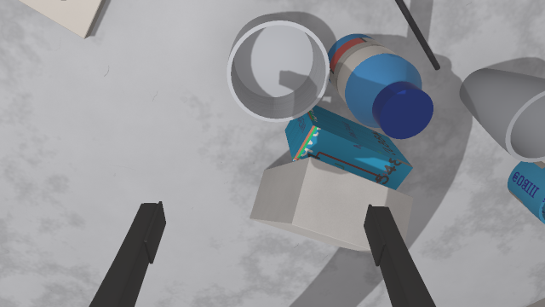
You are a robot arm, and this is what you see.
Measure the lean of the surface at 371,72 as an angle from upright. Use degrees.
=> 26
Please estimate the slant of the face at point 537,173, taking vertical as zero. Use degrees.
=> 0
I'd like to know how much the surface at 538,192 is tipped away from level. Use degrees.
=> 90
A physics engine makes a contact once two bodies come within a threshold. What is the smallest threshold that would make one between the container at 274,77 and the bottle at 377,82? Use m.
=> 0.006
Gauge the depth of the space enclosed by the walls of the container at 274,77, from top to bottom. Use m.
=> 0.040
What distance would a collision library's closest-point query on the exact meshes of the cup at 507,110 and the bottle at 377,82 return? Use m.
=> 0.065
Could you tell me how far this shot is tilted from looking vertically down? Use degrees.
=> 30
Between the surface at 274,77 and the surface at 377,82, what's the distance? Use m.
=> 0.100
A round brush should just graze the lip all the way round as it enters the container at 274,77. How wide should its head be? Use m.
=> 0.065
